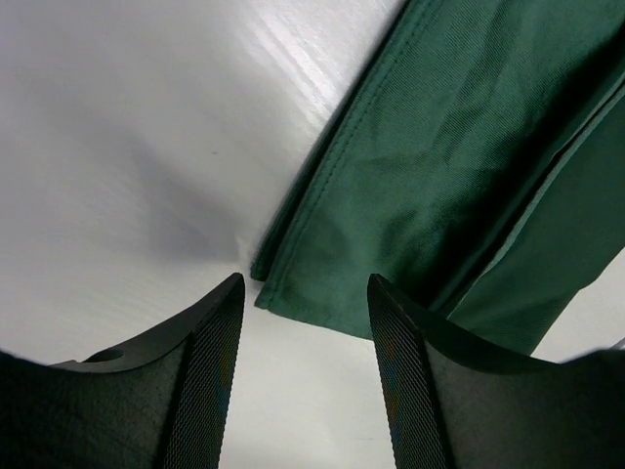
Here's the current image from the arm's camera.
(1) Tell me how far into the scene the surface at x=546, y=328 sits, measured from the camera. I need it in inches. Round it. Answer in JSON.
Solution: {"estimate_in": 9}
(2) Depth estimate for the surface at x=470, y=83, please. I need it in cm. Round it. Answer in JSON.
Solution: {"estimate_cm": 15}
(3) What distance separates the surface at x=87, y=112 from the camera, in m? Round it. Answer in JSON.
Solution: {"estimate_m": 0.12}
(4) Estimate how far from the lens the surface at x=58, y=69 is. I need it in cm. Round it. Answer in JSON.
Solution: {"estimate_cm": 11}
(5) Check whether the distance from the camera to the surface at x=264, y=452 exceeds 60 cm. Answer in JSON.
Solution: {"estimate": false}
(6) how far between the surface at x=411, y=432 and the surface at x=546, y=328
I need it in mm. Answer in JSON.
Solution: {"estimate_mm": 172}
